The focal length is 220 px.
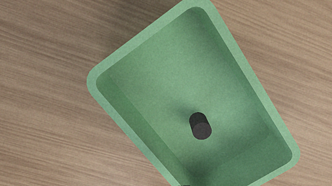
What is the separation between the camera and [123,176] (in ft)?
0.703

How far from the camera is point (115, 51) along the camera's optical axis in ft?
0.450

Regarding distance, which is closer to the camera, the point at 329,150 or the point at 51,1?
the point at 51,1

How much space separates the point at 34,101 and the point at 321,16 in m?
0.242

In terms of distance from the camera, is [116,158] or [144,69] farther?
[116,158]

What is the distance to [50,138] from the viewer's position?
19.9cm

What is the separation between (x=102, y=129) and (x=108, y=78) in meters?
0.052

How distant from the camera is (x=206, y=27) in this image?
16.3cm

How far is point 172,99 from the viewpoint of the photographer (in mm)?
187

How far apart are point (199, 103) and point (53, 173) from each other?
0.505 ft

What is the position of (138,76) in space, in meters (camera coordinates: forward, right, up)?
(0.180, -0.022, 0.014)

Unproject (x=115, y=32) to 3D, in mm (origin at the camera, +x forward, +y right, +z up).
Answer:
(171, -39, 47)

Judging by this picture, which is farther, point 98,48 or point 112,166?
point 112,166

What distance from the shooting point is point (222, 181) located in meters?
0.193

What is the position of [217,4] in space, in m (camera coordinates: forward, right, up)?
(0.167, 0.039, 0.068)

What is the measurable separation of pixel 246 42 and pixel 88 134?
0.515 feet

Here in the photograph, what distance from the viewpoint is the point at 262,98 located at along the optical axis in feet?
0.494

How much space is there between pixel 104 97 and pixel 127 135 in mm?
31

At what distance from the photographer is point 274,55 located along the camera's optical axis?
18.1 cm

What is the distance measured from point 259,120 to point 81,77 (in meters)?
0.158

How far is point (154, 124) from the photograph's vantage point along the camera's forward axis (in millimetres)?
194
